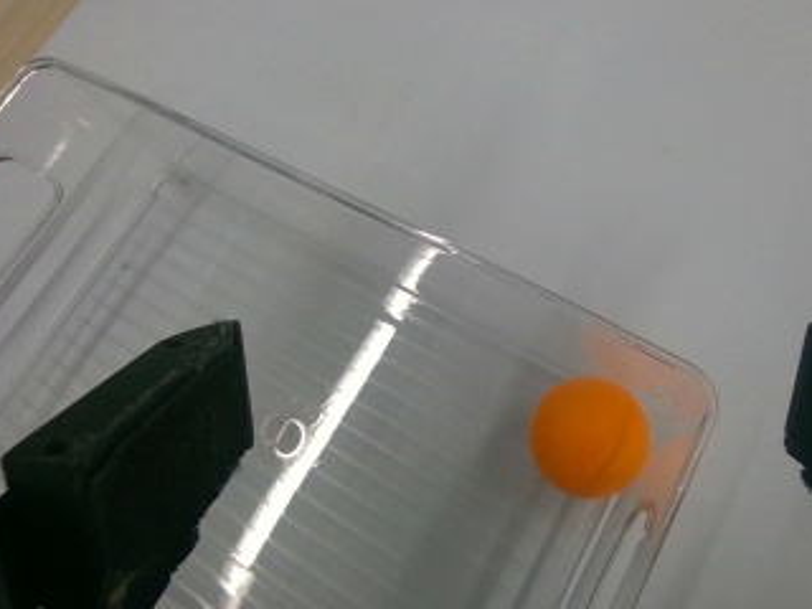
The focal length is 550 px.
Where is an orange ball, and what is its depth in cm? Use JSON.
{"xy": [587, 425], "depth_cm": 17.7}
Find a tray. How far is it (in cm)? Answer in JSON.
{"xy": [128, 232], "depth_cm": 27.3}
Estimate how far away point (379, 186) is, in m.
0.261
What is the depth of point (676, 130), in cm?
24.9
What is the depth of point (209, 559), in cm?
22.1
